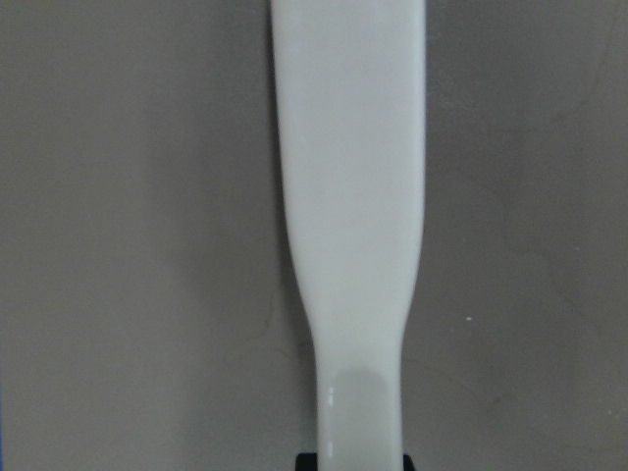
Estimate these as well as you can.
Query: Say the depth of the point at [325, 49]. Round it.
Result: 13 cm
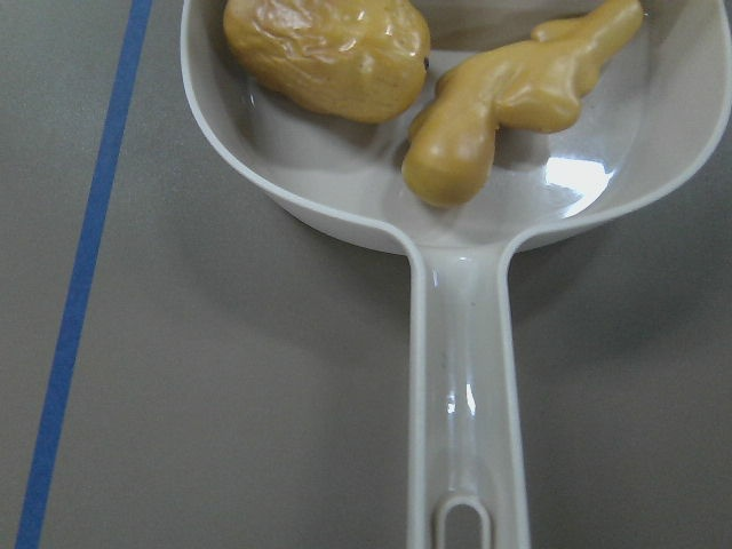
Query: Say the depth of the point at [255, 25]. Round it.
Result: 22 cm
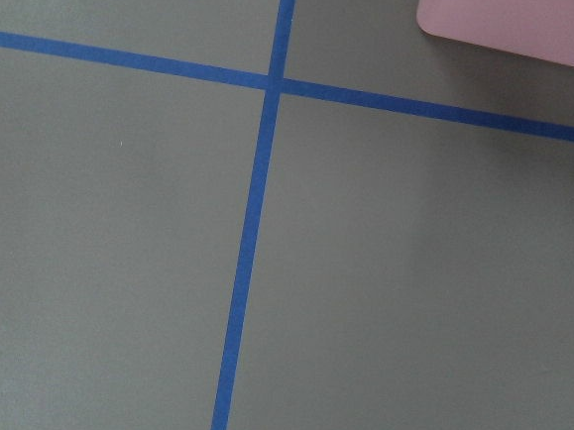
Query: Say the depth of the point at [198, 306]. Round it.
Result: 29 cm
